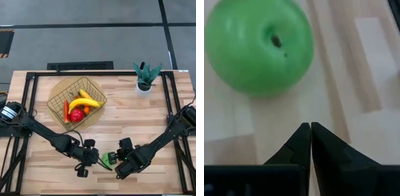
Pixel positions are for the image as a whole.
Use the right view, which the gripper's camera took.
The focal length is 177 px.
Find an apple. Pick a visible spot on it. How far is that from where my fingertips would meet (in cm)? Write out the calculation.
Where the fingertips would meet: at (310, 130), depth ~ 11.0 cm
Apple: at (258, 46), depth ~ 10.4 cm
Forward = object depth - fingertip depth = 10.4 - 11.0 = -0.6 cm
Right of the fingertips ~ -3.1 cm
Down from the fingertips ~ -5.1 cm
Straight-line distance = sqrt(forward**2 + right**2 + down**2) = sqrt((-0.6)**2 + (-3.1)**2 + (-5.1)**2) = 6.0 cm
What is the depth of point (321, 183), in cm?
8.3
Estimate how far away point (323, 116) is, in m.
0.168
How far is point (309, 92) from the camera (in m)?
0.172
